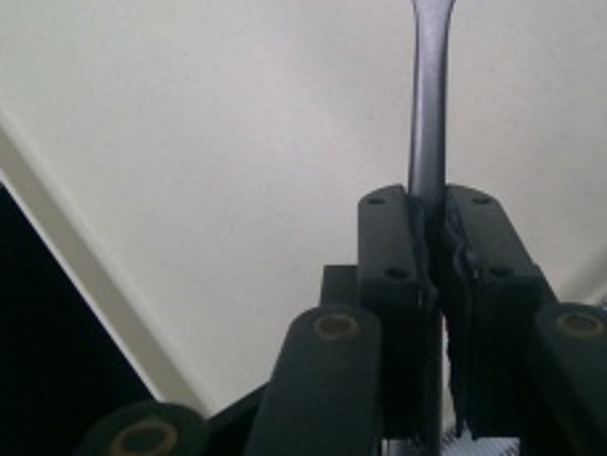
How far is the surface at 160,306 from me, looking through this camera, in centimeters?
22.3 centimeters
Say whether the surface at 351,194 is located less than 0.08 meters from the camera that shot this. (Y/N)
N
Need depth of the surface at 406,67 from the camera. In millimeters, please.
178 millimeters
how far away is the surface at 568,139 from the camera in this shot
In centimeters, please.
15.8 centimeters
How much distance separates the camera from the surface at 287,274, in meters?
0.199 meters
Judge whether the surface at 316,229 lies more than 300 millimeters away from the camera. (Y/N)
N
